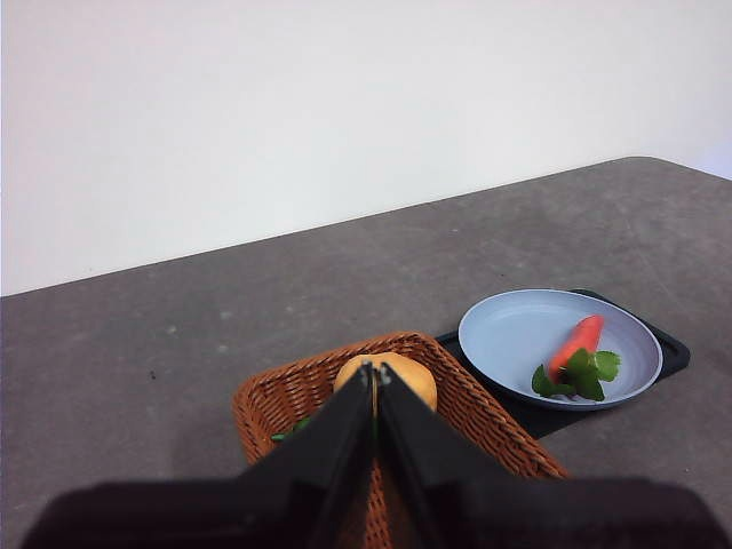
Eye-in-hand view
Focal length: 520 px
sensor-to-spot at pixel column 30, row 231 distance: 699 millimetres
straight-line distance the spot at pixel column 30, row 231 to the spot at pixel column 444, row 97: 650 millimetres
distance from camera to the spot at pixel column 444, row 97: 876 millimetres
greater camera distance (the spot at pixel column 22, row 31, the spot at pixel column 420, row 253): The spot at pixel column 420, row 253
